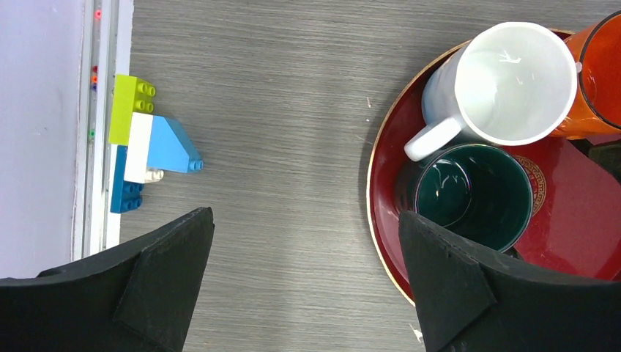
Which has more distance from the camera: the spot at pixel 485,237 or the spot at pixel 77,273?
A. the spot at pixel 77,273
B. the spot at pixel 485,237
B.
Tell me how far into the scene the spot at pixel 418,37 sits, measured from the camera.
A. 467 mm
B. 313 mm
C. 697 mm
B.
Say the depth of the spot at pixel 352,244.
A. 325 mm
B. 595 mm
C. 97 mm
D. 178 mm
A.
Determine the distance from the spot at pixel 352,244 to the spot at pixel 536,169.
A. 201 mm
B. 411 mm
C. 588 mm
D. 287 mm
A.
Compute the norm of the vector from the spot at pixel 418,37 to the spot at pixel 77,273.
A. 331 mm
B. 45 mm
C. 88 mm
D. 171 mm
A.
